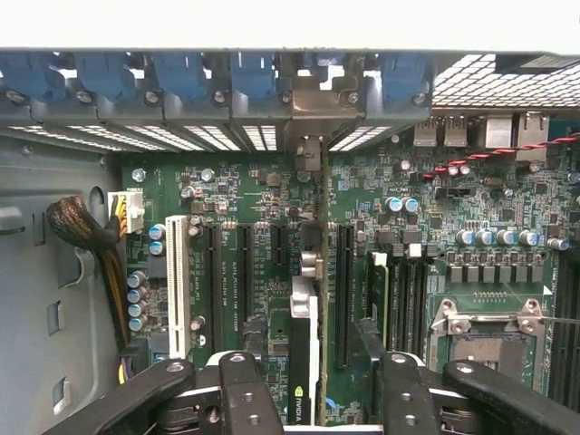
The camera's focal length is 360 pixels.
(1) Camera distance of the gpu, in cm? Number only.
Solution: 14.7
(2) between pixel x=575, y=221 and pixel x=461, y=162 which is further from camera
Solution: pixel x=575, y=221
